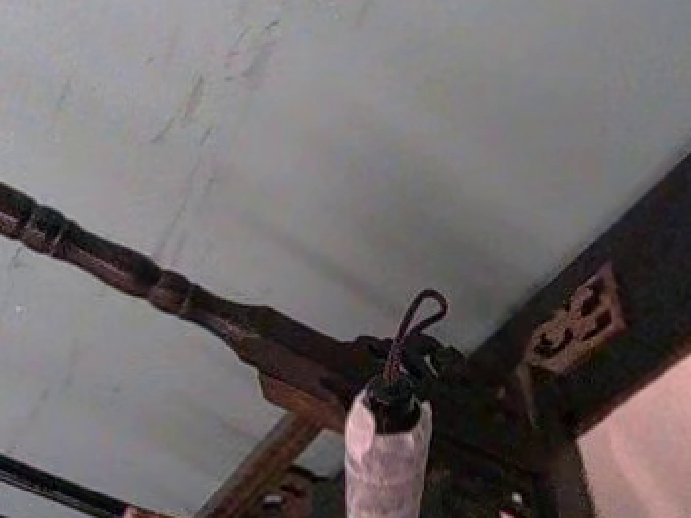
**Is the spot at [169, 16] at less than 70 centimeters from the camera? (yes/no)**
Yes.

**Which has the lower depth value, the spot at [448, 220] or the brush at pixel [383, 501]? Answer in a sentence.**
That's the brush at pixel [383, 501].

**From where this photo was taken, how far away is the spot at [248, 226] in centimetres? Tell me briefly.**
About 36.2 centimeters from the camera.

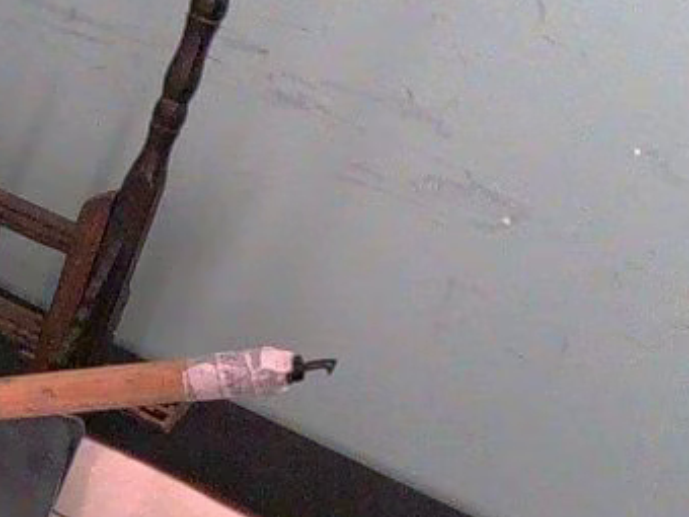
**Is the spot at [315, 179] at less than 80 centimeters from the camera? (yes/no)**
Yes.

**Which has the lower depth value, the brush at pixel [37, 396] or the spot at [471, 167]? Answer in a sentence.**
That's the brush at pixel [37, 396].

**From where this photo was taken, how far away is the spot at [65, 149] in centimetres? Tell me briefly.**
About 42.2 centimeters from the camera.

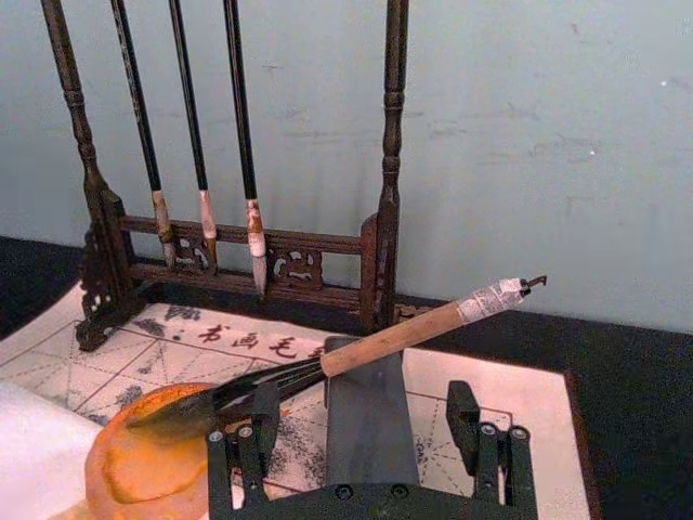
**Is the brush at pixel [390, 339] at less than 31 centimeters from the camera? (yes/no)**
Yes.

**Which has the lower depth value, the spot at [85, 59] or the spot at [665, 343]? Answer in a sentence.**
That's the spot at [665, 343].

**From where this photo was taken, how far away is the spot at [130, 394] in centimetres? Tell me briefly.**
About 32.6 centimeters from the camera.

